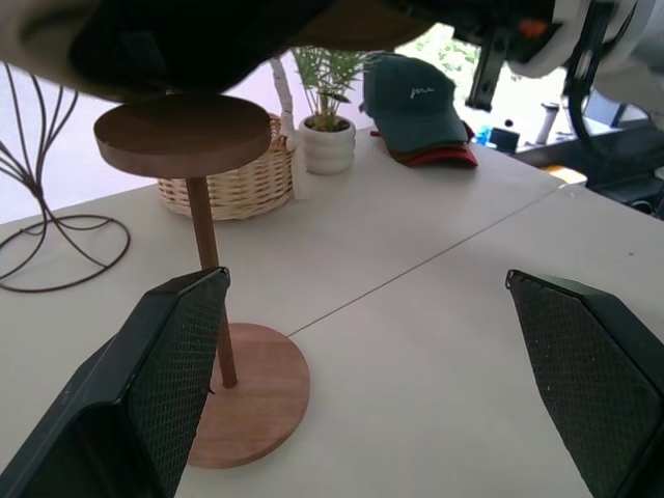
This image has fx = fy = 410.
point [396, 174] or point [256, 178] farther away: Point [396, 174]
which nearer point [482, 93] or point [259, 454]: Point [482, 93]
camera proximity point [565, 388] vs point [384, 137]: Point [565, 388]
point [657, 34] distance from lens: 221 mm
est. distance point [657, 34] to point [256, 178]: 438 mm
point [396, 174] ↔ point [482, 93] distance: 527 mm
